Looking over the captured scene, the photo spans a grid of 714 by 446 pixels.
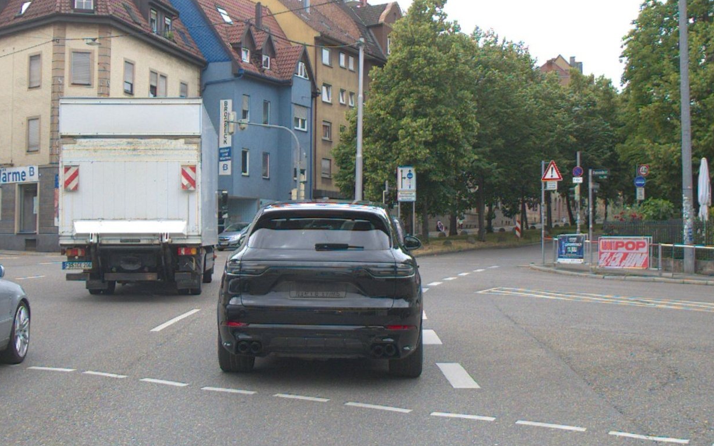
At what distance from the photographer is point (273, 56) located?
6248 cm

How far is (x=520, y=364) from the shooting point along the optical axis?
10.1 m

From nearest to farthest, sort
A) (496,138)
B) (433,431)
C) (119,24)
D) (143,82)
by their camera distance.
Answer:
(433,431), (119,24), (143,82), (496,138)

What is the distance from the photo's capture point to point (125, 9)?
1990 inches

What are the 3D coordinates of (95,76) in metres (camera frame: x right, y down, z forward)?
(-13.47, -7.21, 47.62)

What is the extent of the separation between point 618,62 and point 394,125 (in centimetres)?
1575

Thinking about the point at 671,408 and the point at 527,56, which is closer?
the point at 671,408

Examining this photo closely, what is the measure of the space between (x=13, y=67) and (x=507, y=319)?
4136 cm

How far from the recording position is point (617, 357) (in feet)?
35.1

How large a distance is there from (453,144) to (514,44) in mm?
14777

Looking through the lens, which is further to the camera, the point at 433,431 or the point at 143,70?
the point at 143,70

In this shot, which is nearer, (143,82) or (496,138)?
(143,82)

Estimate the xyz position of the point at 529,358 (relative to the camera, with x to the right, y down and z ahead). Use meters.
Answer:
(1.90, 1.42, 10.57)

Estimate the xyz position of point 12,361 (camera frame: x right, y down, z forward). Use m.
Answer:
(-3.38, 1.30, 9.07)

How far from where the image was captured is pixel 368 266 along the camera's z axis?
8217mm

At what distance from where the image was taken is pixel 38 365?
9.35m

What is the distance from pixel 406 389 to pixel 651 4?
5289cm

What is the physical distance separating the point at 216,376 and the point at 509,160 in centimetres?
4678

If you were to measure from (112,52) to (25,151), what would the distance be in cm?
676

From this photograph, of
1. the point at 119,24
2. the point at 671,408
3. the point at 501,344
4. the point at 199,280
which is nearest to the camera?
the point at 671,408

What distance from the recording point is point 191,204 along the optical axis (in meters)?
16.3

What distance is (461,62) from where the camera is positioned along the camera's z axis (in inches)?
1817

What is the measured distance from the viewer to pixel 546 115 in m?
55.1
